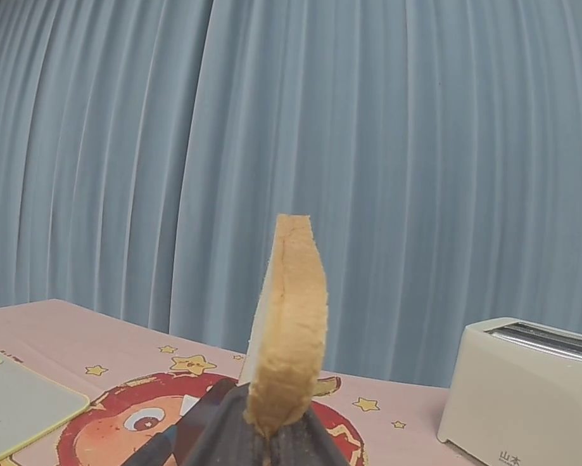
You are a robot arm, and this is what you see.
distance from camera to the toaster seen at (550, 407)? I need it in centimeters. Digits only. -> 26.8
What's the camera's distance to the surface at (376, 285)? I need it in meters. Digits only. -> 1.031
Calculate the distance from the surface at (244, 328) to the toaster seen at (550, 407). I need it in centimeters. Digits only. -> 102.7
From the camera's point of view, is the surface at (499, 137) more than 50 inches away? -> No.
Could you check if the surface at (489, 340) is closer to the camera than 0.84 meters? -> Yes.
